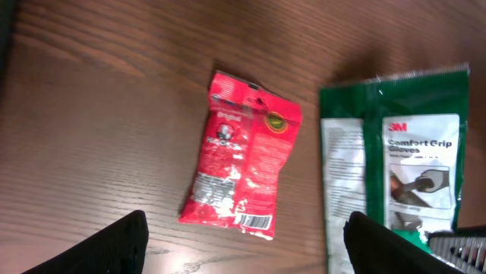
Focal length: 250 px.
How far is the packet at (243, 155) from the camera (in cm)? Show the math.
Actual size ≈ 15.8 cm
Opposite edges: (227, 227), (259, 86)
Size in the image = √((259 − 227)² + (227 − 86)²) = 145 px
Depth = focal length × actual size / size in the image = 250 × 15.8 / 145 = 27.2 cm
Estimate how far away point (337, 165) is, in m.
0.291
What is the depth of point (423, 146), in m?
0.231
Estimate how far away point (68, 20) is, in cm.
23.7
